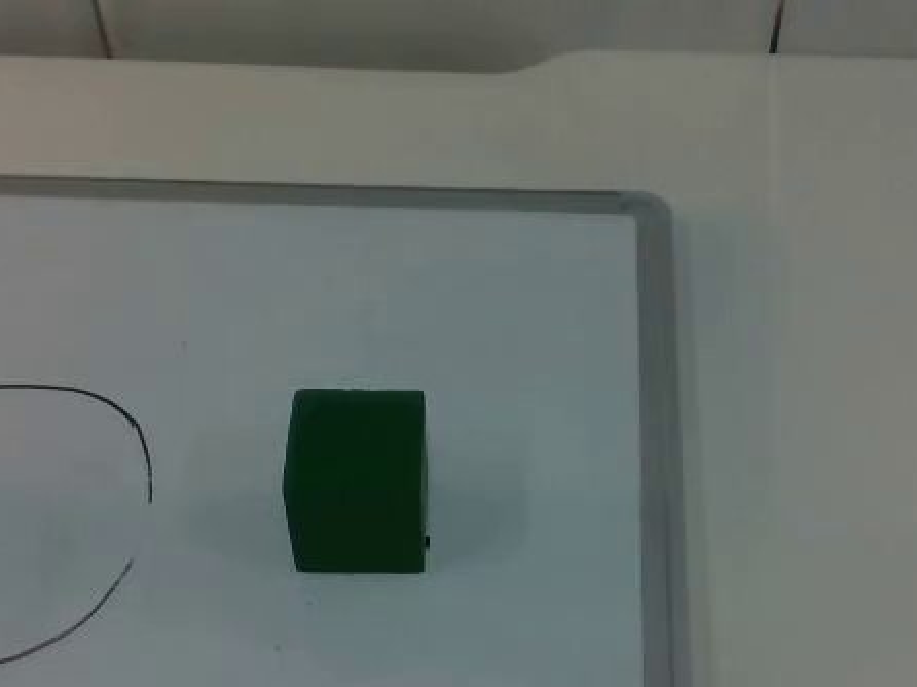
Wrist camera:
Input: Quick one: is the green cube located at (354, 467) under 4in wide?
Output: Yes
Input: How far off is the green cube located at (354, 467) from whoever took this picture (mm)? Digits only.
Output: 437
